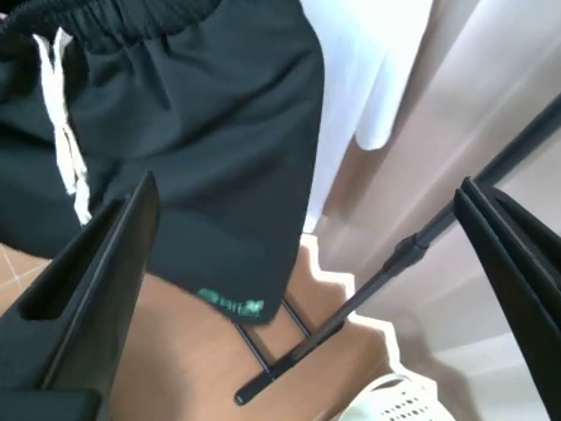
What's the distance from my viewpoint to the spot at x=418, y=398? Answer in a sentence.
From the lens, the spot at x=418, y=398 is about 38.8 inches away.
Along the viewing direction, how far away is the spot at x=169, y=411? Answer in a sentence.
The camera sees the spot at x=169, y=411 at a depth of 43.6 inches.
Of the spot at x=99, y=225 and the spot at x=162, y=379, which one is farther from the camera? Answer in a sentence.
As for the spot at x=162, y=379 and the spot at x=99, y=225, the farther away is the spot at x=162, y=379.
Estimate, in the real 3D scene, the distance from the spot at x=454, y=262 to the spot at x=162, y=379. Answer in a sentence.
The actual distance between the spot at x=454, y=262 and the spot at x=162, y=379 is close to 33.1 inches.
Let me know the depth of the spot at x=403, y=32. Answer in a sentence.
From the viewpoint of this photo, the spot at x=403, y=32 is 22.9 inches away.
